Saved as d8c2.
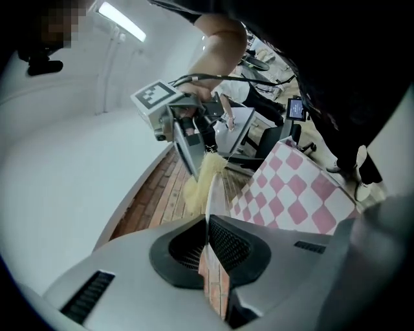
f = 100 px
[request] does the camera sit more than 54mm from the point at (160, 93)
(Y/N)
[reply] Y
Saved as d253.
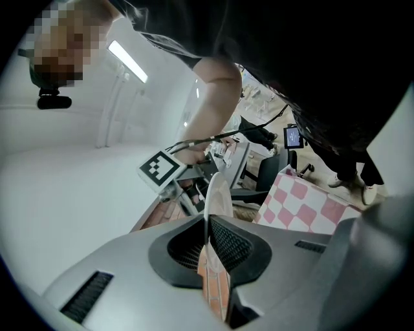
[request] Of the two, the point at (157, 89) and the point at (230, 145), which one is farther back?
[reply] point at (157, 89)
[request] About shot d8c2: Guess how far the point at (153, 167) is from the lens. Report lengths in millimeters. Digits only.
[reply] 699
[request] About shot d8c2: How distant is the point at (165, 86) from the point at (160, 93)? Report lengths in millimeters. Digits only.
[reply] 19
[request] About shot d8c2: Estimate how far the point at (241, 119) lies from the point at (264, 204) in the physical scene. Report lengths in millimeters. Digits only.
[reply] 1050
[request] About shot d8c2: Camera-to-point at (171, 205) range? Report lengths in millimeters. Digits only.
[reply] 596
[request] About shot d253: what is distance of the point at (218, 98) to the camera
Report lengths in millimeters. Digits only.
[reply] 214
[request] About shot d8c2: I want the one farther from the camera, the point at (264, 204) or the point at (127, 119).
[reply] point at (127, 119)
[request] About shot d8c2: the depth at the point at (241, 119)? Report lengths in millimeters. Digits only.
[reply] 1128
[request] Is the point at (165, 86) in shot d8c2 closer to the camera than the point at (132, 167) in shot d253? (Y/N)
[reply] Y
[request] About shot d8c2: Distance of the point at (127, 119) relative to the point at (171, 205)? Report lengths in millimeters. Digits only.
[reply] 1412
